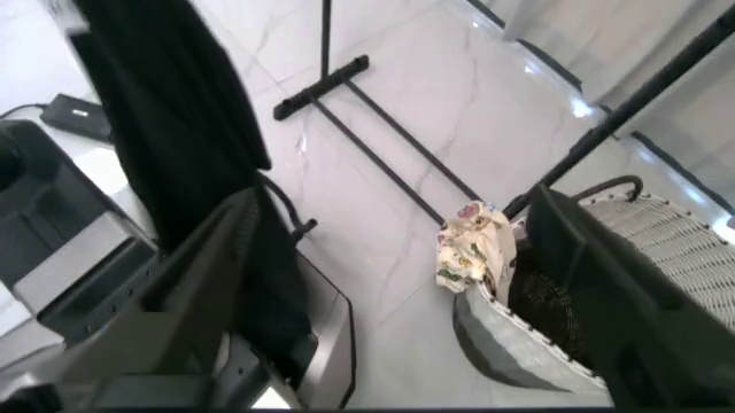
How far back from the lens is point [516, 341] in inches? about 24.7in
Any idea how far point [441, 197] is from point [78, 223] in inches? about 35.7in
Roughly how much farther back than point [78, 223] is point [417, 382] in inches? about 17.4in
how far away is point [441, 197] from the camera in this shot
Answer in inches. about 45.3in
